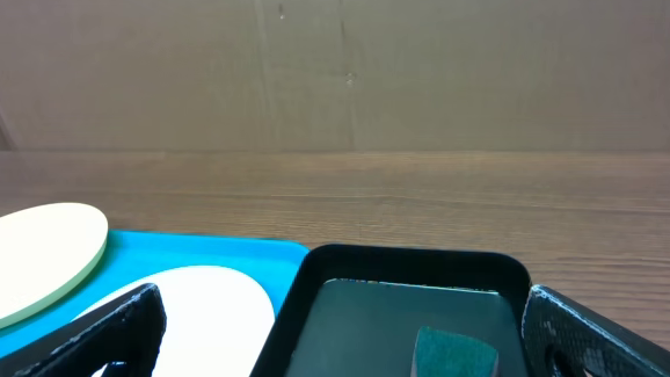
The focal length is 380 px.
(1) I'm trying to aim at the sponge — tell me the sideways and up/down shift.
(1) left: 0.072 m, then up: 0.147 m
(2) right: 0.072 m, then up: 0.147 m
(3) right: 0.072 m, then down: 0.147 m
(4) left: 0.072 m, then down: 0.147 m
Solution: (3) right: 0.072 m, then down: 0.147 m
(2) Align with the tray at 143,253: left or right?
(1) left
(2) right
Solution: (1) left
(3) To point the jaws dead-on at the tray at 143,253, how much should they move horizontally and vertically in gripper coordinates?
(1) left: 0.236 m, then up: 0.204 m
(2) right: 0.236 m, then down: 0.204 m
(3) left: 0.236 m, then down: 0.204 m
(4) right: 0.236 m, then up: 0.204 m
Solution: (3) left: 0.236 m, then down: 0.204 m
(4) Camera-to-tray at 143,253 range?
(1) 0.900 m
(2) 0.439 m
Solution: (2) 0.439 m
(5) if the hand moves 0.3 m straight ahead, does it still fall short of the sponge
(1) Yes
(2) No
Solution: (2) No
